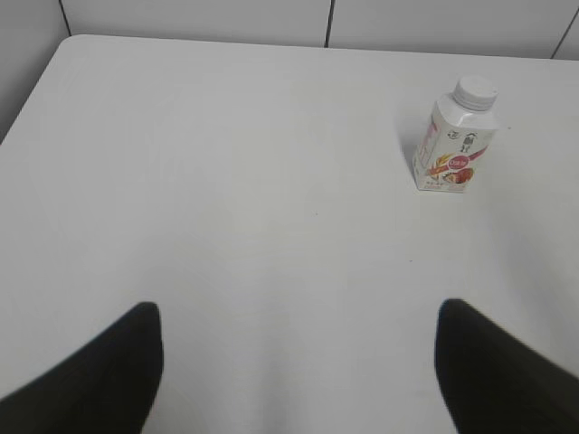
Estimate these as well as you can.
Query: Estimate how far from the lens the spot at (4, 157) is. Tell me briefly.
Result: Maybe 49 centimeters.
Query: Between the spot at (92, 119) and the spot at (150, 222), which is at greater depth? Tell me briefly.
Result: I think the spot at (92, 119).
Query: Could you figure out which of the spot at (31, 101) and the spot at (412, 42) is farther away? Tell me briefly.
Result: The spot at (412, 42), it's more distant.
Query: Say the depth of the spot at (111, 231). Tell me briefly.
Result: That's 43 centimeters.
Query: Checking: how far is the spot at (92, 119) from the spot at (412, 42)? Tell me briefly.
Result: It's about 50 centimeters.
